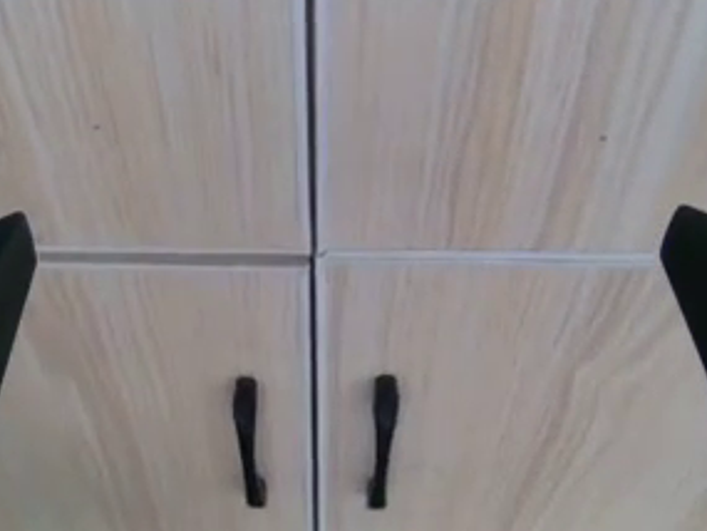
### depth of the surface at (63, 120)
Estimated at 27.9cm.

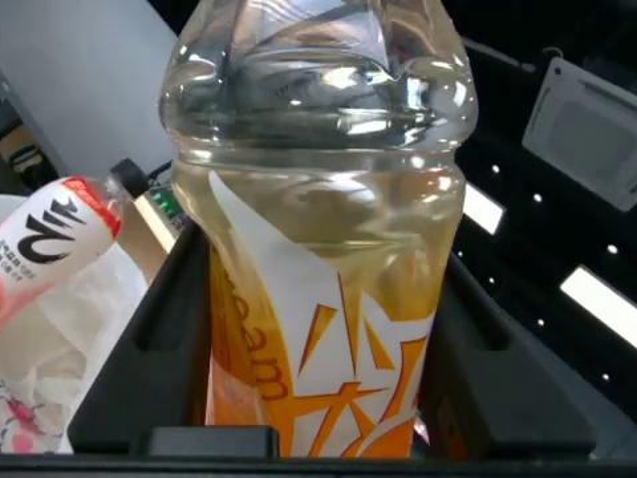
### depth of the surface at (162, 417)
Estimated at 6.5cm.

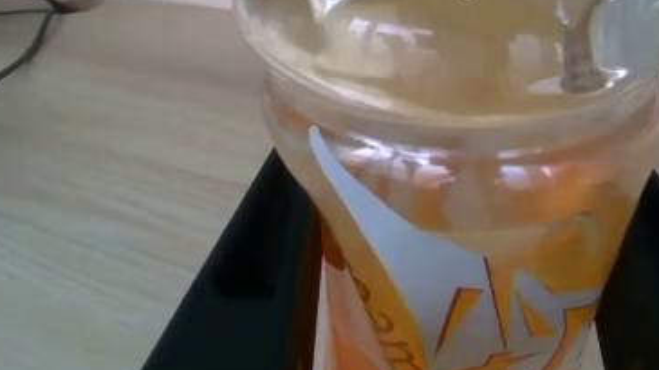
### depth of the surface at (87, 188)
Estimated at 37.6cm.

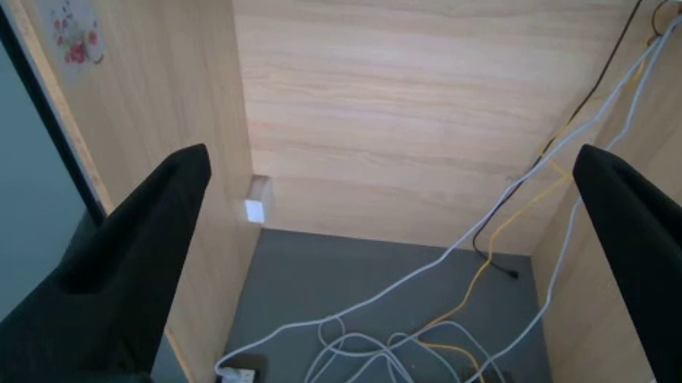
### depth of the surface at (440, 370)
Estimated at 116.0cm.

